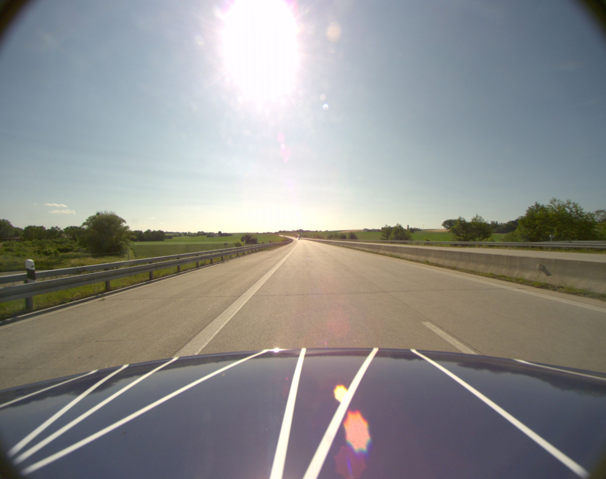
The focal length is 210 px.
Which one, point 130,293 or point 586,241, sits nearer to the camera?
point 130,293

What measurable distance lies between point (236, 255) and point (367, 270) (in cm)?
1560

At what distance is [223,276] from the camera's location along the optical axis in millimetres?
10054

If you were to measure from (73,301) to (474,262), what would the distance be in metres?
13.8

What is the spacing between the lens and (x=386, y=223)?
6264cm

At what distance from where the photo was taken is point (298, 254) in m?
22.0

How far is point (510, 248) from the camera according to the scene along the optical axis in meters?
21.9

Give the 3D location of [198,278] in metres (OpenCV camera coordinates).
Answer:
(-4.89, 1.68, 9.84)

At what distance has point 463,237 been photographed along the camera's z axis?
32392 mm

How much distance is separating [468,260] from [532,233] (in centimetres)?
2219

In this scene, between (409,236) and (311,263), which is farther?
(409,236)

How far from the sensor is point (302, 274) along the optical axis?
10.1m

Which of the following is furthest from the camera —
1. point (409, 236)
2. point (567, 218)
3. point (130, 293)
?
point (409, 236)

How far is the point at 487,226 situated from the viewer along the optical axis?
32.9m

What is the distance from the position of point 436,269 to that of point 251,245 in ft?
67.6

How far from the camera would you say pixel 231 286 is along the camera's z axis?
307 inches

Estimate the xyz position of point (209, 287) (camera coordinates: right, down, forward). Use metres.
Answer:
(-3.53, 1.67, 7.90)

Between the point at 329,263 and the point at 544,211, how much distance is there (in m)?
26.0

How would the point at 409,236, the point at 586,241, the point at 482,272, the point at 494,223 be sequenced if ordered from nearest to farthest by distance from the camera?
1. the point at 482,272
2. the point at 586,241
3. the point at 494,223
4. the point at 409,236

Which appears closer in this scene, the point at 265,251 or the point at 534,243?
the point at 534,243

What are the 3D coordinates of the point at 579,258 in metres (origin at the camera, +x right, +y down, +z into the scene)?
(17.24, 1.06, 13.34)

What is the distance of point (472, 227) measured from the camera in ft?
106

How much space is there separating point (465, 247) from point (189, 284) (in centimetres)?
3016
